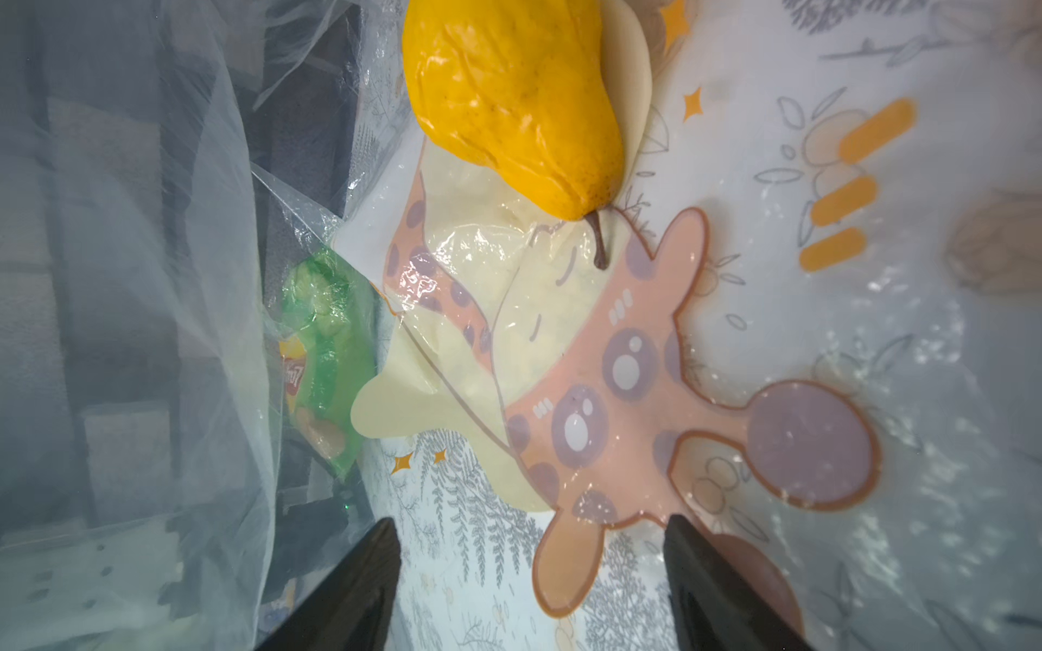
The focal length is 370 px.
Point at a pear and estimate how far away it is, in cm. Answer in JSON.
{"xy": [508, 101], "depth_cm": 11.5}
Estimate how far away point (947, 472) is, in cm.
7.1
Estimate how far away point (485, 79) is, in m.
0.113
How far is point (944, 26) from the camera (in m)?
0.073
